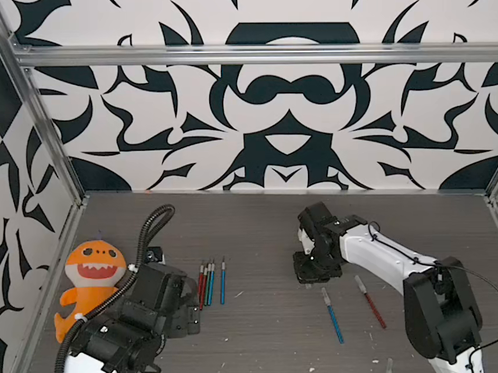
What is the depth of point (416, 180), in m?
1.254
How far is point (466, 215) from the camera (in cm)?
122.5
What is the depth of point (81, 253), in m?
0.979
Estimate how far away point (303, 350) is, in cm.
93.5
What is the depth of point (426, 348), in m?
0.632
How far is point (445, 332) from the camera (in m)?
0.619
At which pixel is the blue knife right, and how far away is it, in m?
(336, 325), 0.986 m
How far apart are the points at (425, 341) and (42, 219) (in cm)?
94.7
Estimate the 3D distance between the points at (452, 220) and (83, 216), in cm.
101.3
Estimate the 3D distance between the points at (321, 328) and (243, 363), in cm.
18.6
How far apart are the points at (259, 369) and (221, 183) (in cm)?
55.3
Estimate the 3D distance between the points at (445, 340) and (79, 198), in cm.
105.0
